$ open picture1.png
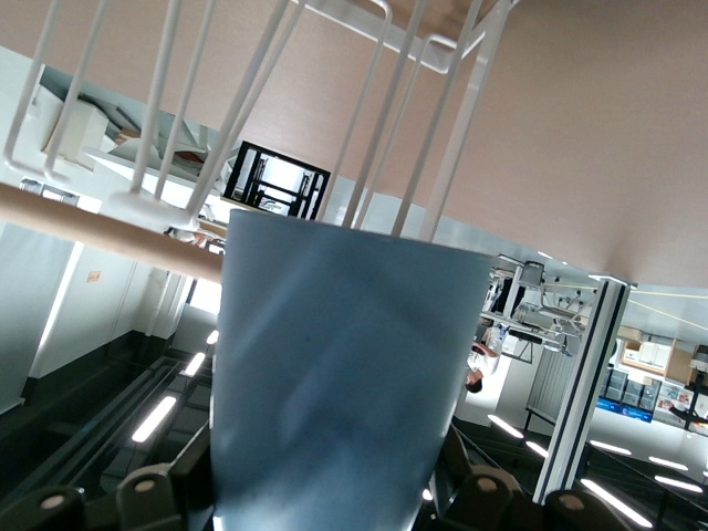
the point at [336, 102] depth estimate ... 38.0 cm
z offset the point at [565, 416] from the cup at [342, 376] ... 67.6 cm
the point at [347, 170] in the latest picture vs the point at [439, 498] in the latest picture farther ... The point at [347, 170] in the latest picture
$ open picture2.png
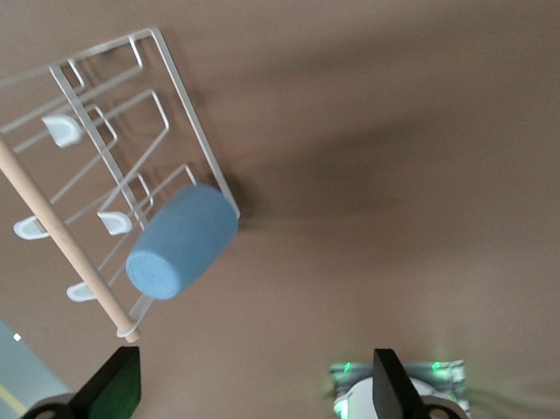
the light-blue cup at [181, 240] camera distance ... 35.2 cm
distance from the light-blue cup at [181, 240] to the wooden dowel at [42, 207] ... 11.1 cm
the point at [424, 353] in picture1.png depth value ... 10.4 cm
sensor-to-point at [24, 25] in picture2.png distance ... 39.3 cm
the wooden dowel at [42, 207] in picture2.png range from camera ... 29.6 cm
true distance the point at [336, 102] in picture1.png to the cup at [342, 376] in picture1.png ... 33.0 cm
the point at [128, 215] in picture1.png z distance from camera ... 18.4 cm
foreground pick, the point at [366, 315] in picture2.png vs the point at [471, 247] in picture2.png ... The point at [471, 247] in picture2.png
